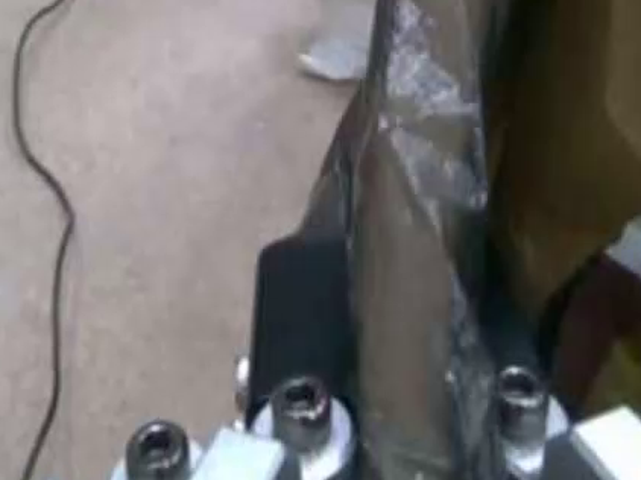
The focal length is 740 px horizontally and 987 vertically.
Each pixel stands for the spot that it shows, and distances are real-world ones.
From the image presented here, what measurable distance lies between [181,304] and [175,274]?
0.034 meters

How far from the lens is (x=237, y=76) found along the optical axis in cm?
100.0

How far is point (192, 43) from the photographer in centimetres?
104.7

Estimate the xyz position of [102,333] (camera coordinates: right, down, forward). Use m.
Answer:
(-0.212, 0.068, 0.729)

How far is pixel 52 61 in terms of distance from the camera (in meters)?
1.015

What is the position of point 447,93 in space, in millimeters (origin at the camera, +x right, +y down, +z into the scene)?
(21, -18, 124)

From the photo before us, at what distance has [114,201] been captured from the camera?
84.5 centimetres

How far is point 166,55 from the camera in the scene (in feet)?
3.379

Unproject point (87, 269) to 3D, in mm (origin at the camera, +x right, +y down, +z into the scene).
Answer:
(-243, 23, 777)

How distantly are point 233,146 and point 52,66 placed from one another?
29.6cm

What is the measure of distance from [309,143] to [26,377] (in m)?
0.384

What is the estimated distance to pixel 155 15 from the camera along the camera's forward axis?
1093 millimetres

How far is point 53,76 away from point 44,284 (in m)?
0.314

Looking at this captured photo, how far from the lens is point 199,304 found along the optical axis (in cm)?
75.3

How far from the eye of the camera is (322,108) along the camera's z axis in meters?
0.954

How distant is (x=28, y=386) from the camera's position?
68.7 centimetres
